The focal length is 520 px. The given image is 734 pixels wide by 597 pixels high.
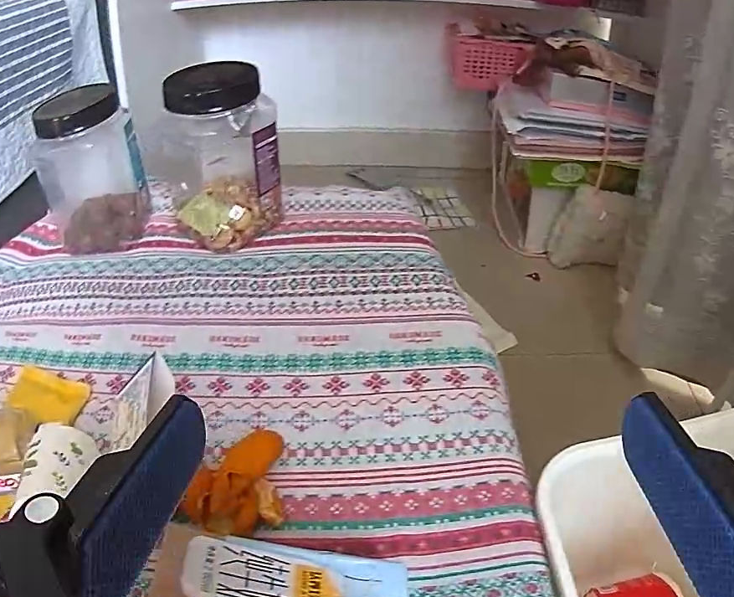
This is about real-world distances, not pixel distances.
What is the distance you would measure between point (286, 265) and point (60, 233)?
0.868 feet

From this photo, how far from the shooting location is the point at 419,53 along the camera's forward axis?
1097 mm

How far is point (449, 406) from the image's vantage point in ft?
1.145

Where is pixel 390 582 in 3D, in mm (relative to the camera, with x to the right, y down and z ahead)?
(8, 140, 226)

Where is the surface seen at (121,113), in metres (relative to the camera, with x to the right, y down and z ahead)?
(-0.252, -0.180, 0.456)

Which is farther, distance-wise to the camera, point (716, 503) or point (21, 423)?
point (21, 423)

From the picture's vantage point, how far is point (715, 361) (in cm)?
59.9

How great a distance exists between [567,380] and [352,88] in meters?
0.842

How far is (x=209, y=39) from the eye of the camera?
1.083 m

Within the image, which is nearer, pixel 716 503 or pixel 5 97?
pixel 716 503

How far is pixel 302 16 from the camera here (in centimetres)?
104.8

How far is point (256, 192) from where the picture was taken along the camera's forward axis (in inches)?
19.34

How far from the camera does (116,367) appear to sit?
1.247 ft

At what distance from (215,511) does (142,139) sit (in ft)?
2.624

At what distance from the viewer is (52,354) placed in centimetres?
38.7

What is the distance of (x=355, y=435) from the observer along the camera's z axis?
0.334 metres

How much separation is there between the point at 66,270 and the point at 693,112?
0.723 metres

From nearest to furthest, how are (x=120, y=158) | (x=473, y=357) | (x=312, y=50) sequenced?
(x=473, y=357) < (x=120, y=158) < (x=312, y=50)

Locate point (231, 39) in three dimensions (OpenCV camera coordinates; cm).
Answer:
(-33.4, -60.1, 108.4)

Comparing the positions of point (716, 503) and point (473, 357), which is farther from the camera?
point (473, 357)

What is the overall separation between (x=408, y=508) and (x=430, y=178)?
101.4 centimetres

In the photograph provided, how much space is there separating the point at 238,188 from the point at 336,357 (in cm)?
19.9

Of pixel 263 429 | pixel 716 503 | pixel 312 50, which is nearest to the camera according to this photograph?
pixel 716 503
